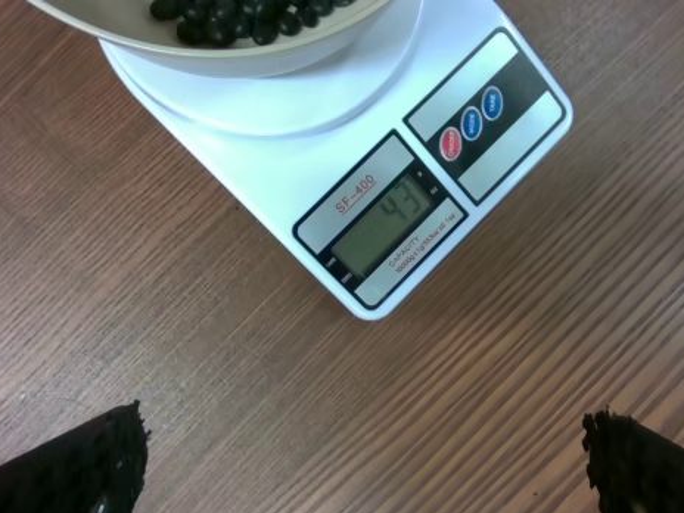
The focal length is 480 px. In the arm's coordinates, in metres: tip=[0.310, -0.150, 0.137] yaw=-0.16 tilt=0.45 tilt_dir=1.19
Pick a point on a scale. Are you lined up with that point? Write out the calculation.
Scale: at (392, 221)
Where the gripper would land: (345, 326)
Error right in the picture ~ 0.021 m
Error up in the picture ~ 0.052 m
Picture right, in the arm's axes = (cos(yaw), sin(yaw)) = (cos(-0.16), sin(-0.16)) = (0.987, -0.159)
Picture up, in the arm's axes = (-sin(yaw), cos(yaw)) = (0.159, 0.987)
Move = error right * picture right + error up * picture up = 0.021 * (0.987, -0.159) + 0.052 * (0.159, 0.987) = (0.029, 0.048) m
Target = tip + move = (0.310, -0.150) + (0.029, 0.048) = (0.339, -0.102) m
Distance to move = sqrt(0.029**2 + 0.048**2) = 0.056 m
Lined up (within 0.02 m)? 0.056 >= 0.02, so no
